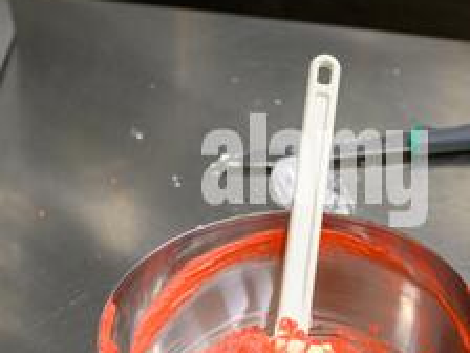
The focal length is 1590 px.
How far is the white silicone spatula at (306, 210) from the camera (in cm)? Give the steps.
Edges: (327, 54), (292, 323)
Real size ≈ 17.4 cm
Size in the image = √((327 - 292)² + (323 - 54)²) = 271 px
Depth = focal length × real size / size in the image = 1590 × 17.4 / 271 = 102.1 cm
